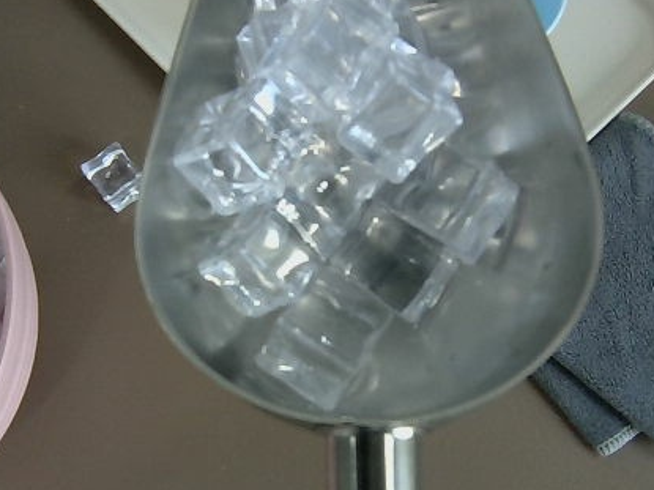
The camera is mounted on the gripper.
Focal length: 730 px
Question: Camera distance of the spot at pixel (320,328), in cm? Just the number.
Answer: 15.9

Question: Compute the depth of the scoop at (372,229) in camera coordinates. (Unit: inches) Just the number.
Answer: 6.8

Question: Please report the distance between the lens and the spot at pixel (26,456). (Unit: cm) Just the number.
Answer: 33.9

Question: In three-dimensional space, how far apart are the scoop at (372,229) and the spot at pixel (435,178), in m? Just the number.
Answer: 0.020

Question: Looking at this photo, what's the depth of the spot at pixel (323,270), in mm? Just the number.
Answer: 167

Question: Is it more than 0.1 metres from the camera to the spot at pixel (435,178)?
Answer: Yes

